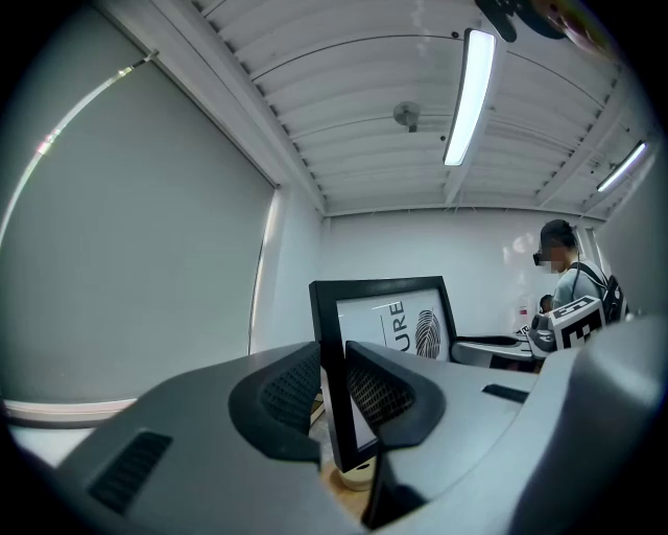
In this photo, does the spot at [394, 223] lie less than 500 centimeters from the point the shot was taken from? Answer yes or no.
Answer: Yes.
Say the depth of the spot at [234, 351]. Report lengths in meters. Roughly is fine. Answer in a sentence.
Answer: Seen from the camera, the spot at [234, 351] lies at a depth of 1.15 meters.
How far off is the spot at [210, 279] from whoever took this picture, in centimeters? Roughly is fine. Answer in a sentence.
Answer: The spot at [210, 279] lies at roughly 100 centimeters from the camera.
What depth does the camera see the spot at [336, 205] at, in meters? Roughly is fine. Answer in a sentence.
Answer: The distance between the lens and the spot at [336, 205] is 2.57 meters.
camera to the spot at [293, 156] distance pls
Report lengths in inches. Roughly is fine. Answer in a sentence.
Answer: From the lens, the spot at [293, 156] is about 61 inches away.
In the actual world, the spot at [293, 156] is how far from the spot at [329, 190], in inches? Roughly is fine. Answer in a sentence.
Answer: Measured in 3D, the distance from the spot at [293, 156] to the spot at [329, 190] is 34 inches.
